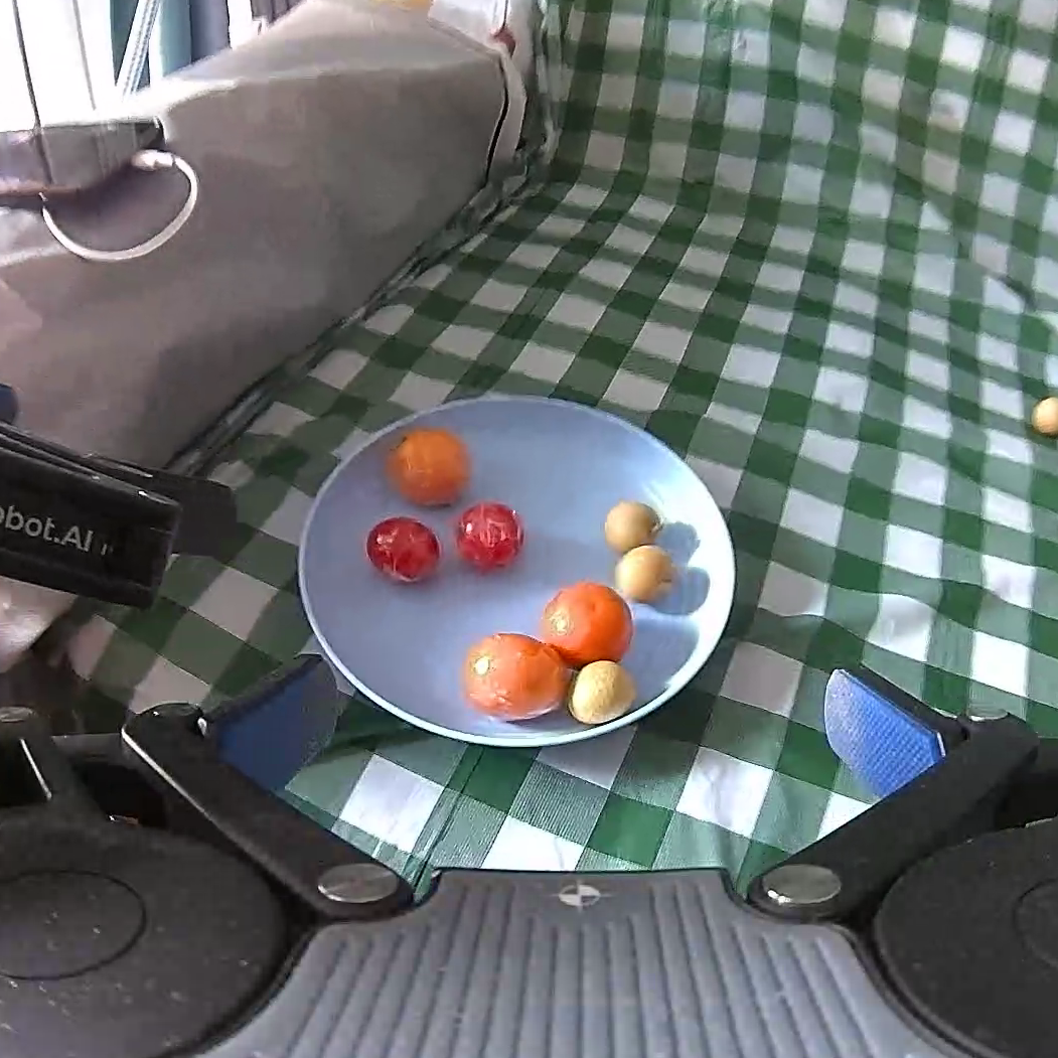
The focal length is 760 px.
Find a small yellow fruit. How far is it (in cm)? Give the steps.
Pixel: (604, 693)
Edges: (569, 708), (631, 677)
Size in pixels = sqrt((631 - 569)^2 + (708 - 677)^2) = 69 px
True size ≈ 2.7 cm
Depth = focal length * true size / size in pixels = 760 * 2.7 / 69 = 29.7 cm
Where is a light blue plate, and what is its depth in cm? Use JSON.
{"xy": [560, 461], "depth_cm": 39.1}
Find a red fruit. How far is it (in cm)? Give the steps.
Pixel: (403, 547)
Edges: (371, 529), (435, 567)
Size in pixels = sqrt((435 - 371)^2 + (567 - 529)^2) = 74 px
True size ≈ 3.4 cm
Depth = focal length * true size / size in pixels = 760 * 3.4 / 74 = 34.9 cm
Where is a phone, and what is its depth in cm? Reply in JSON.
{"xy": [6, 170], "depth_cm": 28.4}
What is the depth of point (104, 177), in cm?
28.2
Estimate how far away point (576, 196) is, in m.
0.619
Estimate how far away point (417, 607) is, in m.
0.329
